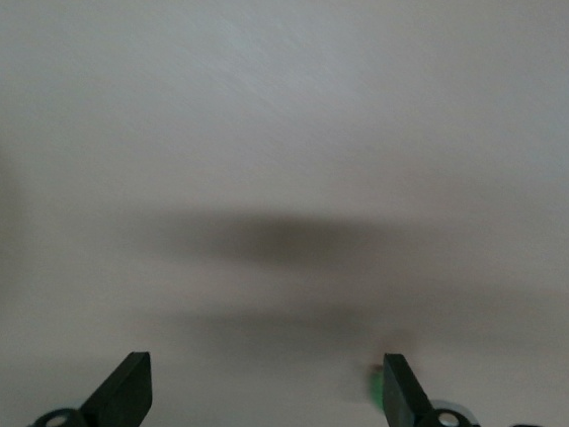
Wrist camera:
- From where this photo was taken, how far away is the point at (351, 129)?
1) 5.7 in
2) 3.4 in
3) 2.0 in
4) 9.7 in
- 4
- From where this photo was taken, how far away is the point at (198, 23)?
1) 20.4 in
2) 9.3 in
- 2
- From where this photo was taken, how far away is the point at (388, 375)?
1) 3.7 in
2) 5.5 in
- 2
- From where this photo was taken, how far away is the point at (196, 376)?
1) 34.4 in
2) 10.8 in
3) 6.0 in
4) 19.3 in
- 2
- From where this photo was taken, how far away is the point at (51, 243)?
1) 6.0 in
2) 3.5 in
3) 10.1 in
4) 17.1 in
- 3
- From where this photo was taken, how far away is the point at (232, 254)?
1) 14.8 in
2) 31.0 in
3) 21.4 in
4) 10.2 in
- 4
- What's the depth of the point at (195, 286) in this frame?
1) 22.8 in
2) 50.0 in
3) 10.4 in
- 3
